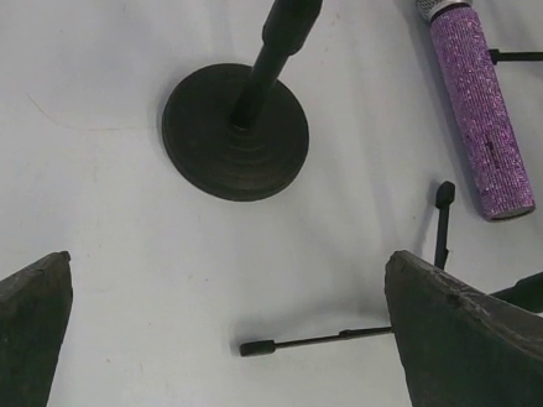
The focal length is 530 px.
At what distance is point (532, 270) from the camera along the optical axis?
17.13 inches

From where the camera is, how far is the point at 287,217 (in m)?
0.39

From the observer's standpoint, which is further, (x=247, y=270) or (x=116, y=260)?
(x=247, y=270)

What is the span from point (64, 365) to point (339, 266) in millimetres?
194

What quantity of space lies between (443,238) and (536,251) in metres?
0.10

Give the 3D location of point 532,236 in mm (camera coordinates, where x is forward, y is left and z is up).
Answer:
(447, -211, -27)

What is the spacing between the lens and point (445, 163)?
0.45 metres

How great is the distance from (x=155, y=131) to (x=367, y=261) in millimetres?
180

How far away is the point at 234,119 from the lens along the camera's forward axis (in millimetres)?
376

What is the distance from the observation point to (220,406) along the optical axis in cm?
32.4

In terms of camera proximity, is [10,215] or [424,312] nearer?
[424,312]

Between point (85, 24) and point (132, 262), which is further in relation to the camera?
point (85, 24)

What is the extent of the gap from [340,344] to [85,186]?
0.20 metres

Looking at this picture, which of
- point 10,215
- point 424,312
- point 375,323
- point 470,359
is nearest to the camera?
point 470,359

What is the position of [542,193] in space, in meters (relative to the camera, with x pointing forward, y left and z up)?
(0.468, -0.230, 0.008)

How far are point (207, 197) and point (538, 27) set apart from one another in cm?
40.2

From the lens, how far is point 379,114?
0.45 m

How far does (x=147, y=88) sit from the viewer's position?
391 millimetres

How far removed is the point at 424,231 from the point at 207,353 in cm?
19.3

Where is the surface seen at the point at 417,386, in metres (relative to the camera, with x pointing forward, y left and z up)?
(0.128, -0.034, -0.043)

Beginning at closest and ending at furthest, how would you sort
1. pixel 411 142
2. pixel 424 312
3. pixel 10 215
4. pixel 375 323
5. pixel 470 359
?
pixel 470 359
pixel 424 312
pixel 10 215
pixel 375 323
pixel 411 142

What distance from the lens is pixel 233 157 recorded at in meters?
0.37

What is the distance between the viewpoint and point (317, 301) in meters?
0.37
